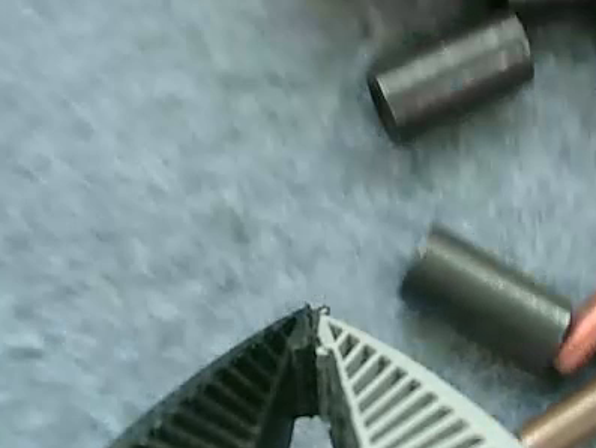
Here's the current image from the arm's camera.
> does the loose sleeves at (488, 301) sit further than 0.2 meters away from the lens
no
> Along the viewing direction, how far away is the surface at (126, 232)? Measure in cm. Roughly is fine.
16 centimeters
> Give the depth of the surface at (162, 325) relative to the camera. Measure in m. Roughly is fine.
0.16 meters
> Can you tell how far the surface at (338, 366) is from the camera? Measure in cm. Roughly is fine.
11 centimeters
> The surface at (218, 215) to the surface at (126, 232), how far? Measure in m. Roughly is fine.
0.02 meters
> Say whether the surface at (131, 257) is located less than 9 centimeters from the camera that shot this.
no
